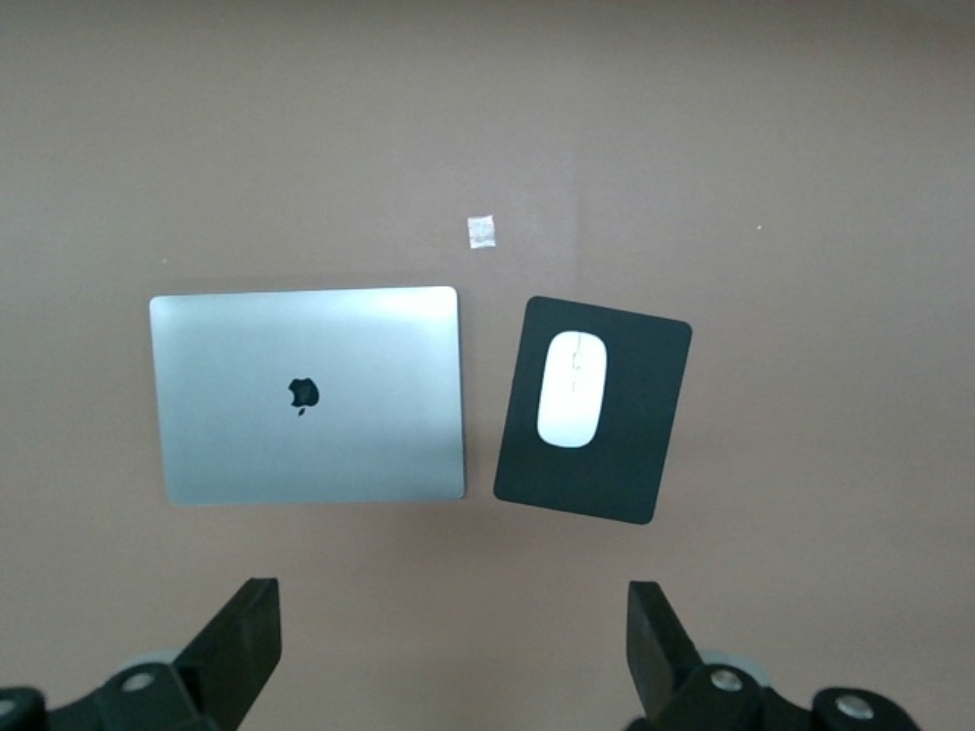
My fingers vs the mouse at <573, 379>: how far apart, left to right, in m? Maybe 0.089 meters right.
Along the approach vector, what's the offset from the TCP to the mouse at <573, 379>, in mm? 419 millimeters more.
